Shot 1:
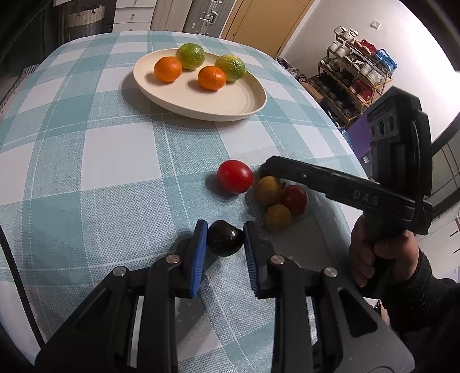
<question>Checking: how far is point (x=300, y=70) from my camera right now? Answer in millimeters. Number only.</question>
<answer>2116</answer>
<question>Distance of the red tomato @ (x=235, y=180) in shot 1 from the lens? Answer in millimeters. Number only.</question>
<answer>163</answer>
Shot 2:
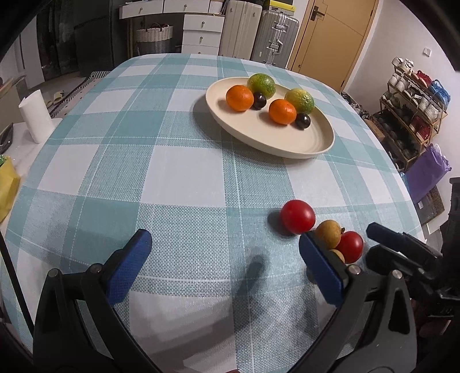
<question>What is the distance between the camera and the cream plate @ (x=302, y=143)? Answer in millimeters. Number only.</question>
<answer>248</answer>
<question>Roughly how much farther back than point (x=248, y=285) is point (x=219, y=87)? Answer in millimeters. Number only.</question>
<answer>147</answer>
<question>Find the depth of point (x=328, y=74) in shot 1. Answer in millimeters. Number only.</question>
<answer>1535</answer>
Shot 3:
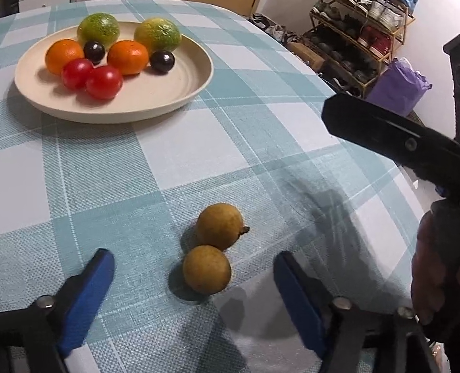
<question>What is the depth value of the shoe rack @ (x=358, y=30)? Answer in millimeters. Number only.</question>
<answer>1371</answer>
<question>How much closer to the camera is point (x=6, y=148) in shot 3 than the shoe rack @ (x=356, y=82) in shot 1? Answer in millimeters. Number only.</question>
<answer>1071</answer>
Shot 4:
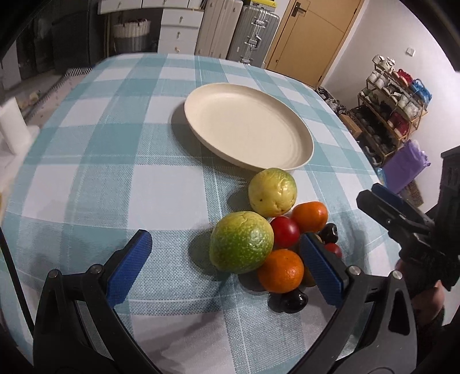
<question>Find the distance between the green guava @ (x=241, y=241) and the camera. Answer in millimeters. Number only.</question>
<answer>126</answer>
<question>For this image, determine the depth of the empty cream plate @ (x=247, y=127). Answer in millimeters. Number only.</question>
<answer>282</answer>
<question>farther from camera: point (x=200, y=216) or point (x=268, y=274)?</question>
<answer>point (x=200, y=216)</answer>
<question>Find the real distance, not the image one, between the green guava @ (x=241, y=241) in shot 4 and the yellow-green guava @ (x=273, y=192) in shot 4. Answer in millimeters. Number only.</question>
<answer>60</answer>
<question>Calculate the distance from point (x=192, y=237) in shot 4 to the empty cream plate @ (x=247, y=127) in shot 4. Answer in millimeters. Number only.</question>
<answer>198</answer>
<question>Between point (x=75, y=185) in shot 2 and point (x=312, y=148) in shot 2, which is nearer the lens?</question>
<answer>point (x=75, y=185) in shot 2</answer>
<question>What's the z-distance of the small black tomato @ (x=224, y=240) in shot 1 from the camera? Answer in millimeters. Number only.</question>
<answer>119</answer>
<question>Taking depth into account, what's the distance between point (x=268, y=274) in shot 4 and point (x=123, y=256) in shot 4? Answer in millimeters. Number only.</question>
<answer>114</answer>
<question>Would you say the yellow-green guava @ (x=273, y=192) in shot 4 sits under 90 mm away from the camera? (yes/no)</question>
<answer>No.</answer>
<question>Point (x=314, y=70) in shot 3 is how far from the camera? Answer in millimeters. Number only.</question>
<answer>1636</answer>
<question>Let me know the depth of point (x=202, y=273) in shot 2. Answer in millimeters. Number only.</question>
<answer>129</answer>
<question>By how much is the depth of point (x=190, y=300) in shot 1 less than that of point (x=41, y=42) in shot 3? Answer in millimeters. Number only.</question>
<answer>68</answer>
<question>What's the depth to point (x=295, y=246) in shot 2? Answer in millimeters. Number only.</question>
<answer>155</answer>
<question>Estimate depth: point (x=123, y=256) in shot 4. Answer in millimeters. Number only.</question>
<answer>74</answer>
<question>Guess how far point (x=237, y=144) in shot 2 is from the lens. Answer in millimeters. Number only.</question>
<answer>226</answer>
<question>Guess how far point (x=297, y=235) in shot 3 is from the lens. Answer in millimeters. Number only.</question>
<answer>194</answer>
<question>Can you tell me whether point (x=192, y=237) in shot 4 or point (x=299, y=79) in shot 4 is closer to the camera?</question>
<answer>point (x=192, y=237) in shot 4</answer>
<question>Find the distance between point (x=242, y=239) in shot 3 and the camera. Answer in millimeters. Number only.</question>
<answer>174</answer>
